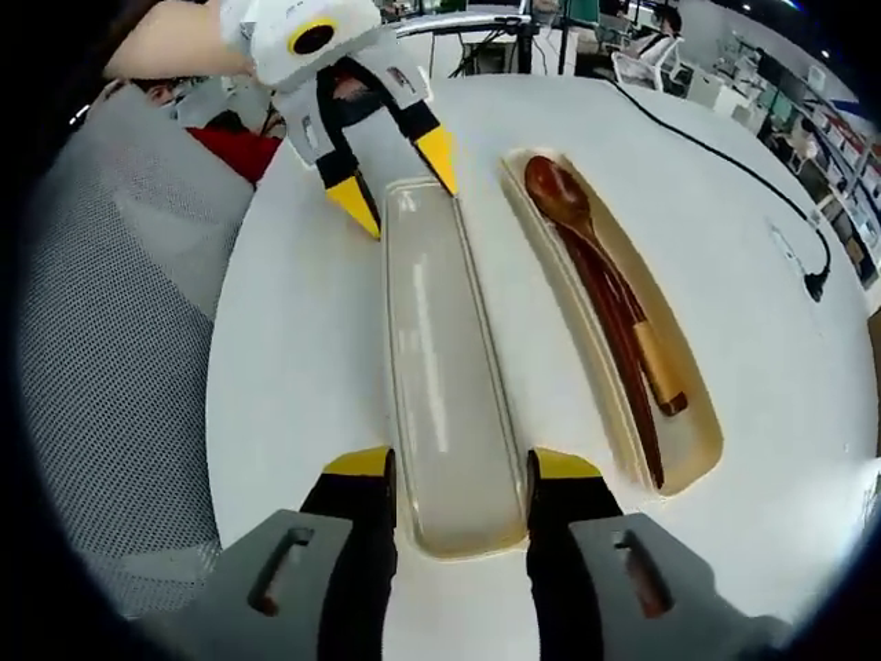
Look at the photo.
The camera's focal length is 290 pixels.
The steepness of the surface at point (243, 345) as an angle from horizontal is 0 degrees.
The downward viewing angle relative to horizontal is 63 degrees.
